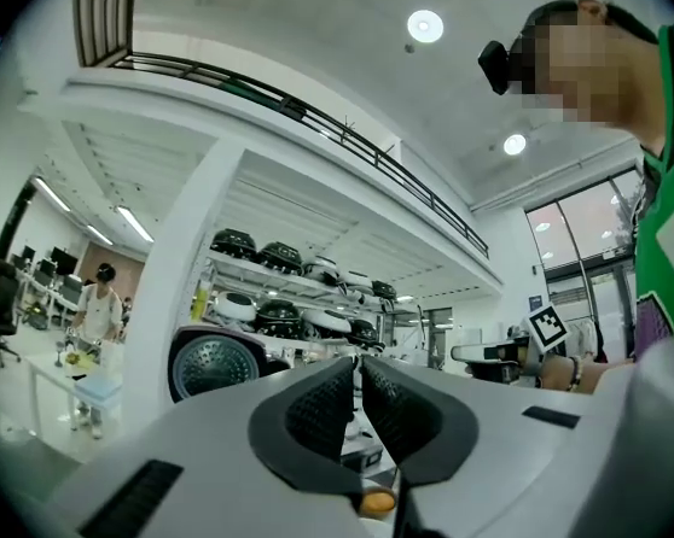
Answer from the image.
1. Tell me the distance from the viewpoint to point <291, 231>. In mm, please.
~2781 mm
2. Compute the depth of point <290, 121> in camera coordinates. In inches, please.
~51.9 in
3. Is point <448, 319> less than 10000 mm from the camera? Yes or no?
yes
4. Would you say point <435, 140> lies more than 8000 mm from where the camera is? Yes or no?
no
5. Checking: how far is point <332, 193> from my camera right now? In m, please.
~1.566 m
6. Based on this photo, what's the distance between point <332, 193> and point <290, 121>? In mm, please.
~749 mm
